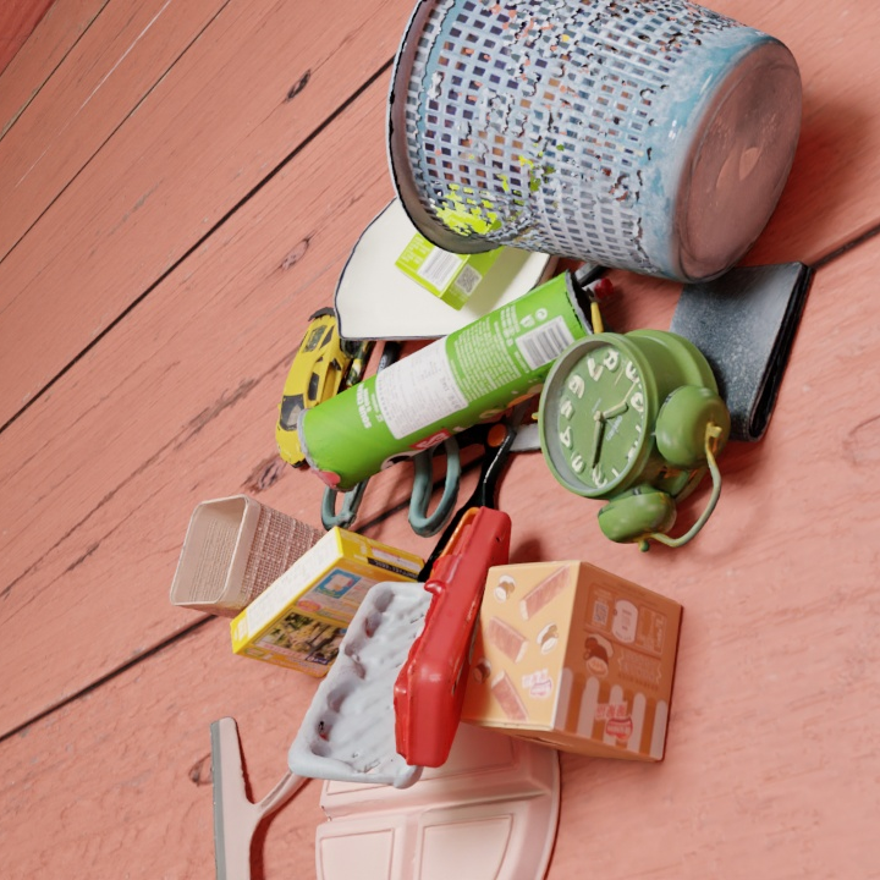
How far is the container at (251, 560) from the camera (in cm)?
92.9
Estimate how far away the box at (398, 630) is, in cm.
70.6
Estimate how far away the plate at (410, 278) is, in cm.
94.6
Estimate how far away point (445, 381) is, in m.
0.78
